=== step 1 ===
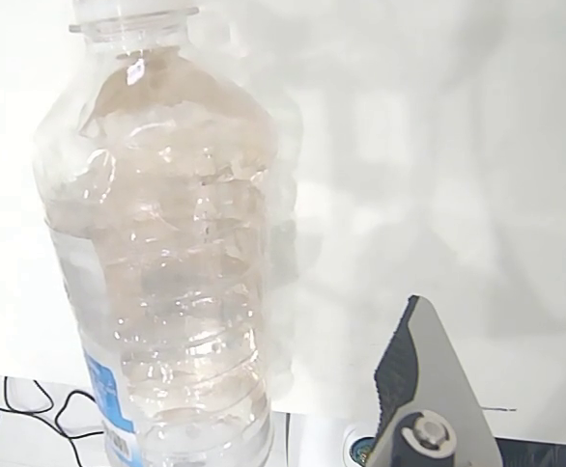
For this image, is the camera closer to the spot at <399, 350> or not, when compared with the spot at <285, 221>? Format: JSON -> {"value": true}
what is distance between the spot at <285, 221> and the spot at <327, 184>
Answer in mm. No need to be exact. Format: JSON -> {"value_mm": 19}
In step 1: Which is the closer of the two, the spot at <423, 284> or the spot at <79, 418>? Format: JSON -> {"value": "spot at <423, 284>"}
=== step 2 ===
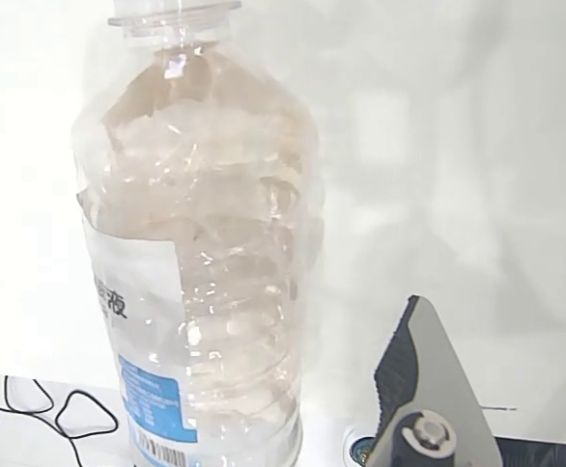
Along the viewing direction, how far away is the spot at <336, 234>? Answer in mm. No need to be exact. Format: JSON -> {"value_mm": 171}
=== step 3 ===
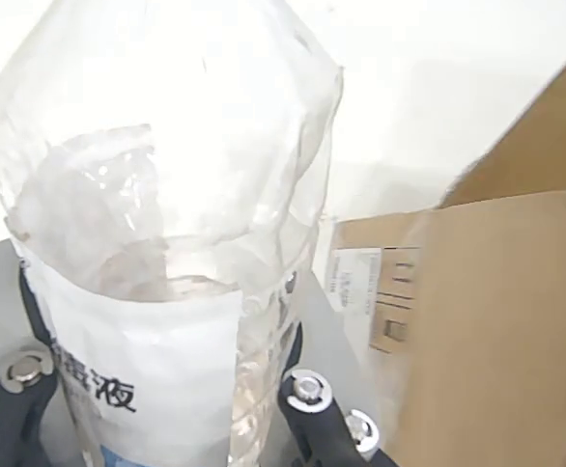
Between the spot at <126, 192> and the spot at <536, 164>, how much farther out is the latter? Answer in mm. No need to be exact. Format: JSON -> {"value_mm": 200}
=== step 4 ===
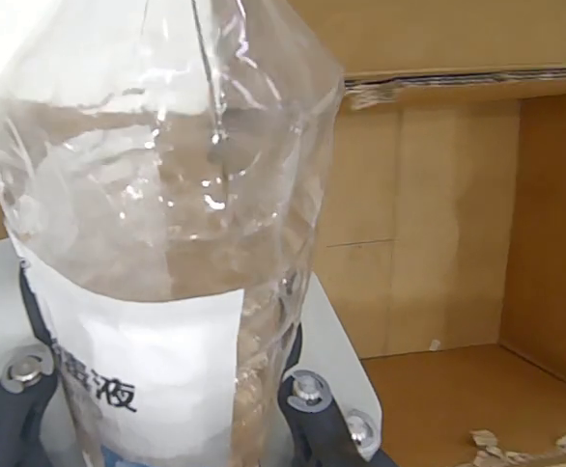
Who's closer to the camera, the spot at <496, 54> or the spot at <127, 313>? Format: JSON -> {"value": "spot at <127, 313>"}
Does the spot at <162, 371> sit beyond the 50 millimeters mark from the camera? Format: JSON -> {"value": true}
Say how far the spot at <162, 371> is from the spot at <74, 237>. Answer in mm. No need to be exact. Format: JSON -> {"value_mm": 27}
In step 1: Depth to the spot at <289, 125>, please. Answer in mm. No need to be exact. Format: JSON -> {"value_mm": 154}
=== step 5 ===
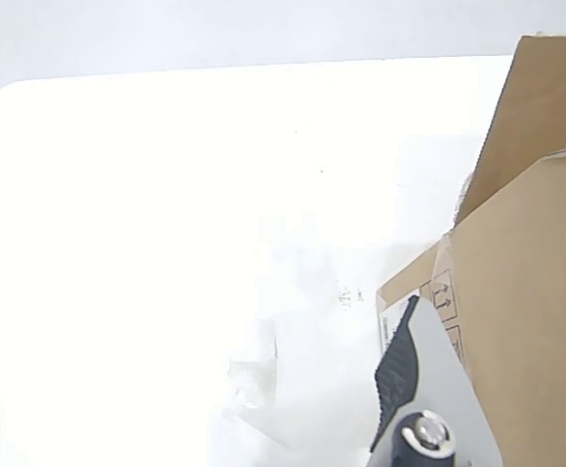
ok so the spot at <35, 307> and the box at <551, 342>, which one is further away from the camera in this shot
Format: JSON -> {"value": "spot at <35, 307>"}
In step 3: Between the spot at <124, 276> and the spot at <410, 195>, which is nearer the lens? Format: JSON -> {"value": "spot at <124, 276>"}
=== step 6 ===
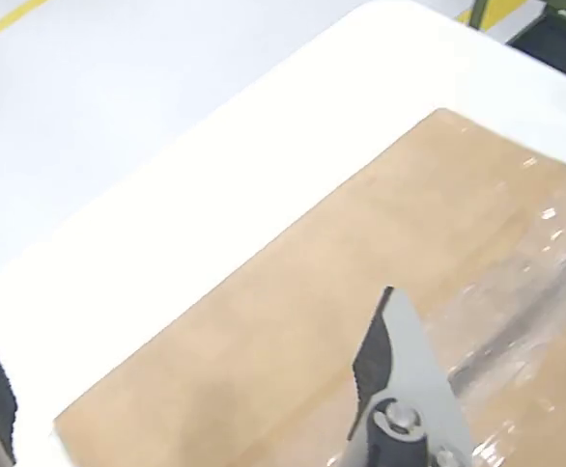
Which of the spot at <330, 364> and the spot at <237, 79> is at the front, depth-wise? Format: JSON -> {"value": "spot at <330, 364>"}
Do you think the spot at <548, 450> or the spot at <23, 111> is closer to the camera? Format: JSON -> {"value": "spot at <548, 450>"}
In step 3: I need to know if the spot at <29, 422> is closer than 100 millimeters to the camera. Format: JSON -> {"value": true}
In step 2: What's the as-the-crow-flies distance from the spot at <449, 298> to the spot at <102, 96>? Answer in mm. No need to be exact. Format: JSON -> {"value_mm": 142}
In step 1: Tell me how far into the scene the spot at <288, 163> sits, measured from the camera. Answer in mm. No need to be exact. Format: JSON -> {"value_mm": 159}
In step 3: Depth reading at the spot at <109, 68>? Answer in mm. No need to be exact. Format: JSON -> {"value_mm": 62}
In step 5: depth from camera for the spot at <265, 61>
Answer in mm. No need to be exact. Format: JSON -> {"value_mm": 1315}
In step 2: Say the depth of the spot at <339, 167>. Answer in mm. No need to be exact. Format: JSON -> {"value_mm": 160}
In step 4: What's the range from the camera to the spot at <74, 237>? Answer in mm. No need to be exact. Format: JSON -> {"value_mm": 63}
